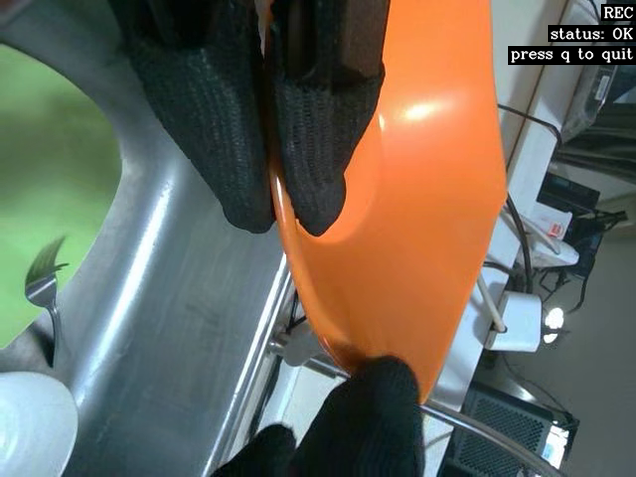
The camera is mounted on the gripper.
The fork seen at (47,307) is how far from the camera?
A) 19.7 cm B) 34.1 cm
B)
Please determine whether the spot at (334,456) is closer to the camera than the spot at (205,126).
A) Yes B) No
B)
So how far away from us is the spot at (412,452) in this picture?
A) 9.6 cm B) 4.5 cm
A)
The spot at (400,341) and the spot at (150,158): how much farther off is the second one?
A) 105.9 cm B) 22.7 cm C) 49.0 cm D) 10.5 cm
B)
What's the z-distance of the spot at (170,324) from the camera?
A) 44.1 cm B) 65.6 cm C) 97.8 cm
A)
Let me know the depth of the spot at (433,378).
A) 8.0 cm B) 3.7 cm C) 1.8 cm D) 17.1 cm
D)
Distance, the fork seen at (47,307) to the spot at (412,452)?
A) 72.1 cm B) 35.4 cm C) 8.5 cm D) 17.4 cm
B)
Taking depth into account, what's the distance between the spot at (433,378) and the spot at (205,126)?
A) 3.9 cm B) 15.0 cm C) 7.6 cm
B)
